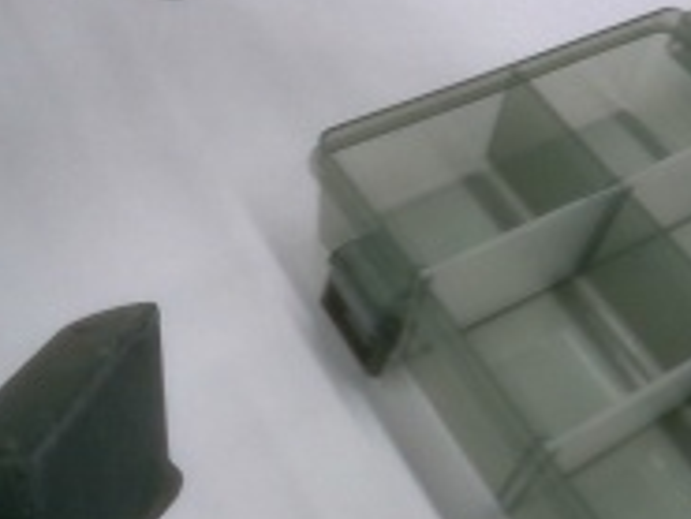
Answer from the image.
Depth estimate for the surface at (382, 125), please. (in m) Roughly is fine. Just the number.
0.22
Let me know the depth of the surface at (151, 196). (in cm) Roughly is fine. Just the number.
25
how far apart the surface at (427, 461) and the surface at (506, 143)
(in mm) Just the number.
100
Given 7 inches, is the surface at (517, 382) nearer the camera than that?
No.
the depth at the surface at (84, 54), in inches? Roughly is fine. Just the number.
11
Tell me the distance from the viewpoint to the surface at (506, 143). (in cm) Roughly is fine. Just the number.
25
